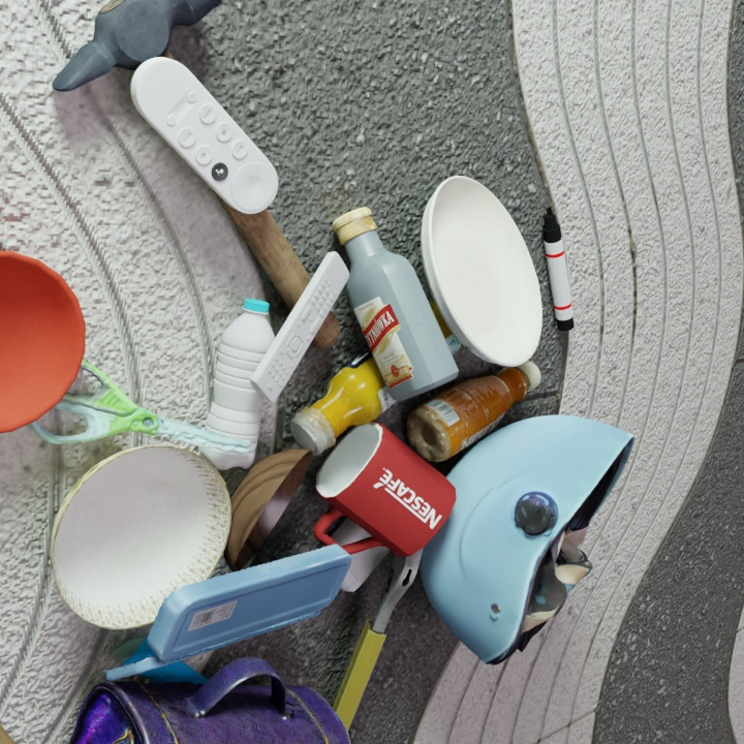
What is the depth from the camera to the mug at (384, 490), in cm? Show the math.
Opposite edges: (316, 489), (455, 490)
Real size across the line of sight ≈ 12.6 cm
Size in the image = √((455 - 316)² + (490 - 489)²) = 139 px
Focal length ≈ 950 px
Distance = focal length × real size / size in the image = 950 × 12.6 / 139 = 86.1 cm
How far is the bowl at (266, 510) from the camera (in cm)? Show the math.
Opposite edges: (305, 449), (228, 565)
Real size across the line of sight ≈ 11.5 cm
Size in the image = √((305 - 228)² + (565 - 449)²) = 139 px
Distance = focal length × real size / size in the image = 950 × 11.5 / 139 = 78.6 cm
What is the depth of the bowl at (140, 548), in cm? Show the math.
Opposite edges: (138, 446), (138, 627)
Real size across the line of sight ≈ 13.7 cm
Size in the image = 627 - 446 = 181 px
Distance = focal length × real size / size in the image = 950 × 13.7 / 181 = 71.9 cm
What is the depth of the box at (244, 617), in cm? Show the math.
Opposite edges: (106, 671), (340, 590)
Real size across the line of sight ≈ 20.3 cm
Size in the image = √((340 - 106)² + (671 - 590)²) = 248 px
Distance = focal length × real size / size in the image = 950 × 20.3 / 248 = 77.8 cm
